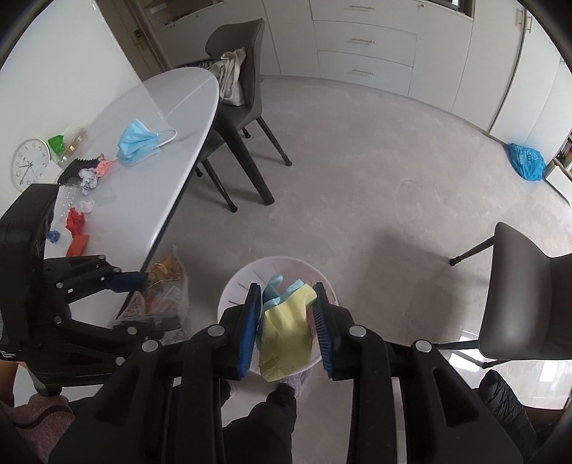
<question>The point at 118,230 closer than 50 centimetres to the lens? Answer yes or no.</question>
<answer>yes</answer>
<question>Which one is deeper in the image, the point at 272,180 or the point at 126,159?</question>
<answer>That would be the point at 272,180.</answer>
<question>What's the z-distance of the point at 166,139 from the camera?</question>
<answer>The camera is 36.7 centimetres from the point at 166,139.</answer>
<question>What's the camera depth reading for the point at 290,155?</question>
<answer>It's about 127.4 centimetres away.</answer>
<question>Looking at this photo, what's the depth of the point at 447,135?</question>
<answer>About 116.0 centimetres.</answer>
